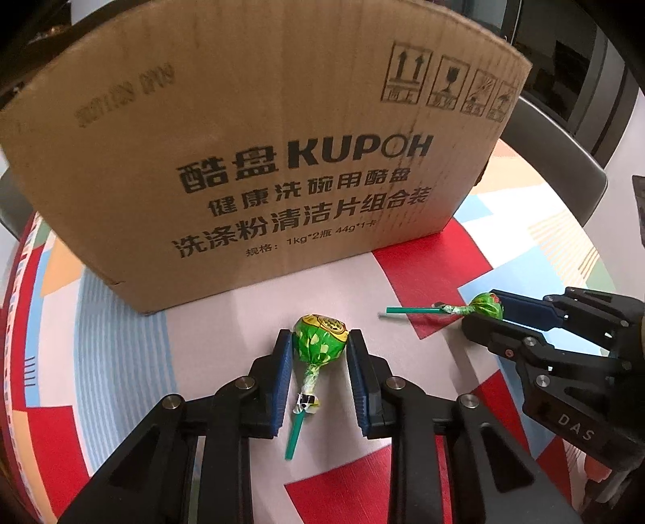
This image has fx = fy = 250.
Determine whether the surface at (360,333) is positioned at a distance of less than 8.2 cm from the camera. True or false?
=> false
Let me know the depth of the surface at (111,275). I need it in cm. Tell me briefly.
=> In this image, the depth of the surface at (111,275) is roughly 8.8 cm.
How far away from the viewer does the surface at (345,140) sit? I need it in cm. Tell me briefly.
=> The camera is separated from the surface at (345,140) by 7.9 cm.
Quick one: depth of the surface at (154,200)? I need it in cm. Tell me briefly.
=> The range from the camera to the surface at (154,200) is 7.0 cm.
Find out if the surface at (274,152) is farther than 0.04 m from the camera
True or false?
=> true
